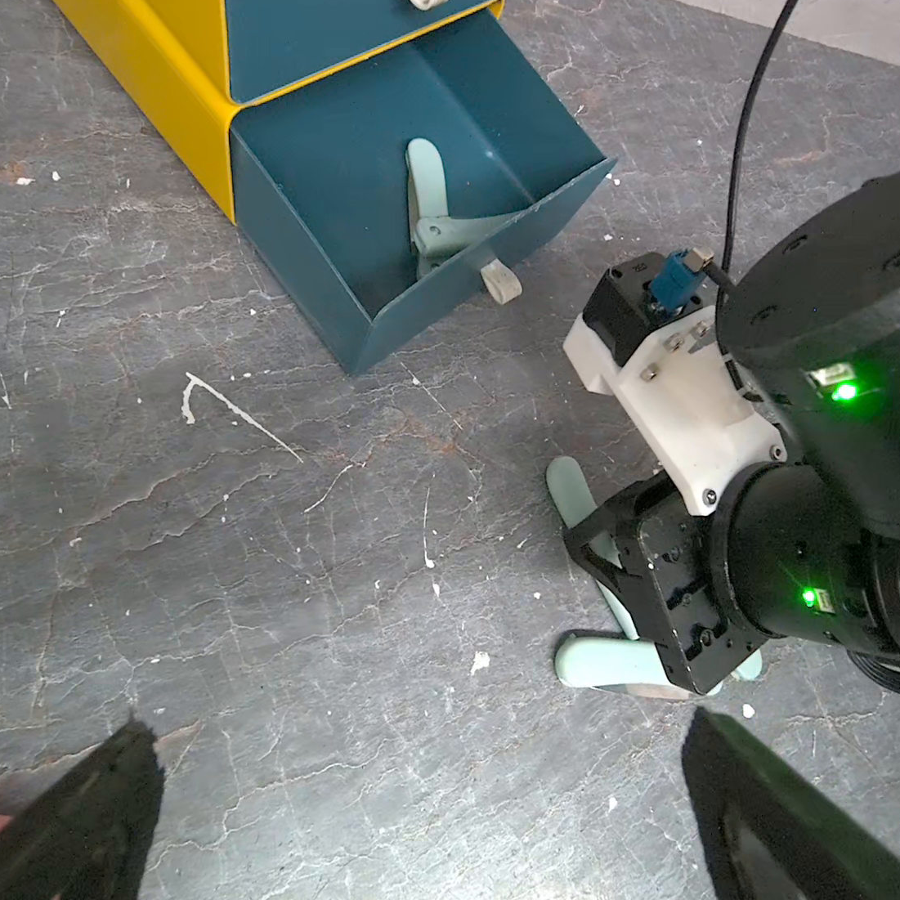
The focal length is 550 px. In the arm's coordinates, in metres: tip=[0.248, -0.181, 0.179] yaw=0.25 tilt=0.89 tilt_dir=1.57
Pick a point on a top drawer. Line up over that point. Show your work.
Top drawer: pixel (261, 30)
Going straight down, the gripper lands at: (316, 715)
Gap right in the image: about -0.050 m
Gap up in the image: about 0.235 m
Image right, in the arm's axes = (cos(yaw), sin(yaw)) = (cos(0.25), sin(0.25)) = (0.969, 0.247)
Image up, in the arm's axes = (-sin(yaw), cos(yaw)) = (-0.247, 0.969)
Move = gap right * image right + gap up * image up = -0.050 * (0.969, 0.247) + 0.235 * (-0.247, 0.969) = (-0.106, 0.215) m
Target = tip + move = (0.248, -0.181) + (-0.106, 0.215) = (0.142, 0.034) m
Length of the move = sqrt((-0.106)^2 + 0.215^2) = 0.240 m
Lined up before the move (within 0.02 m)? 0.240 >= 0.02, so no
